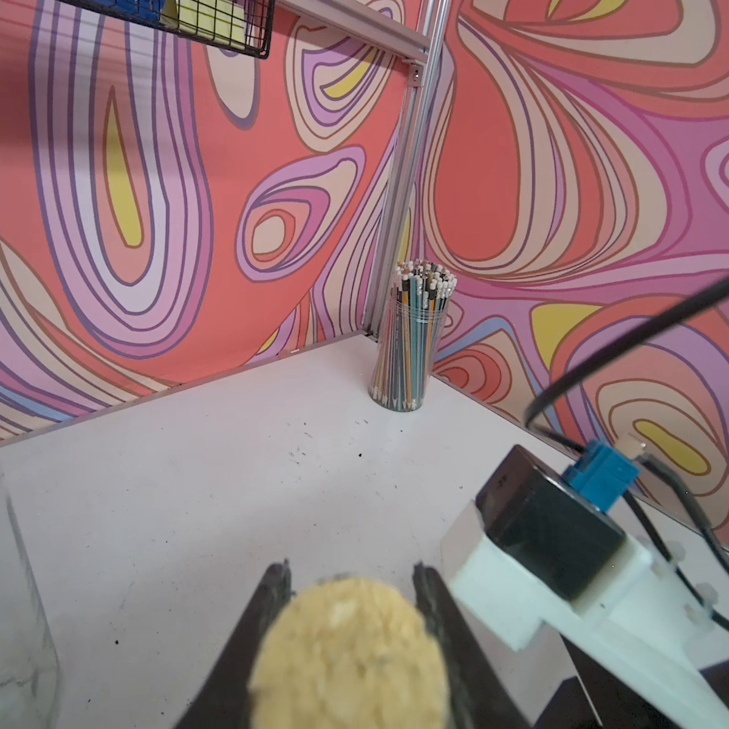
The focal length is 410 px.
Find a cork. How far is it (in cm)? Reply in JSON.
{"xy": [349, 664], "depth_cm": 6.6}
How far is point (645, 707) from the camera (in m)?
0.14
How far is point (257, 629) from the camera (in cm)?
7.3
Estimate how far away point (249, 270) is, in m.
0.61
